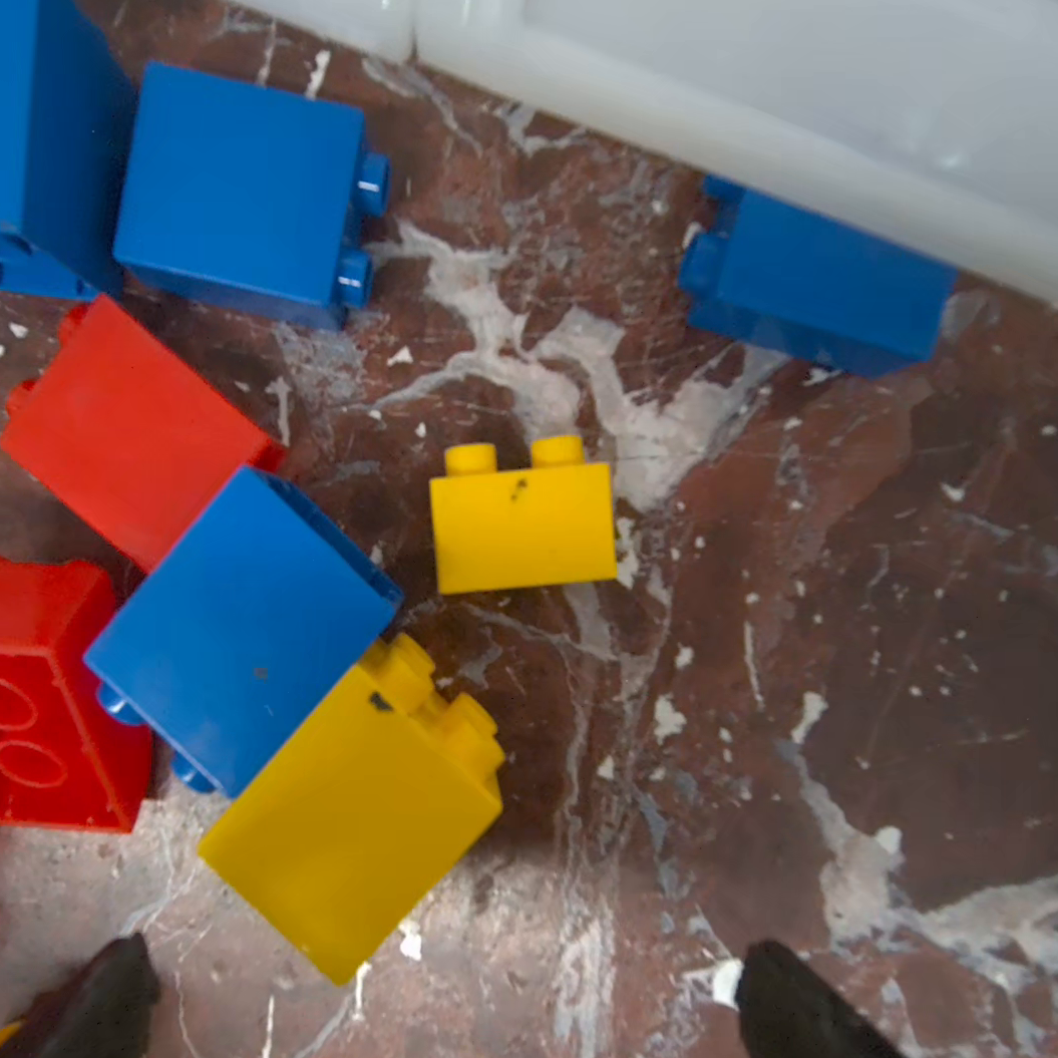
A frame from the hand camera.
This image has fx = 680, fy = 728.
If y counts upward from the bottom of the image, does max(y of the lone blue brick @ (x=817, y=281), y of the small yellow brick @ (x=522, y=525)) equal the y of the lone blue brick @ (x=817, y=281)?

Yes

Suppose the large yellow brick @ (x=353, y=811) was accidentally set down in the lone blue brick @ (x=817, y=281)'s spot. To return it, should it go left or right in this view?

Left

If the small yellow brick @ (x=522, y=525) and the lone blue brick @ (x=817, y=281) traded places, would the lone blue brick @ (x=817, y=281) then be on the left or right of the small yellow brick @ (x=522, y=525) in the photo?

Left

